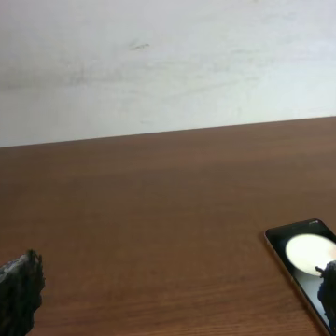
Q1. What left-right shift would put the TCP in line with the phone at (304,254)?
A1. Should be 121 millimetres to the right.

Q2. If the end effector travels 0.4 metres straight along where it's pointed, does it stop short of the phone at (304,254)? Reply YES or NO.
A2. NO

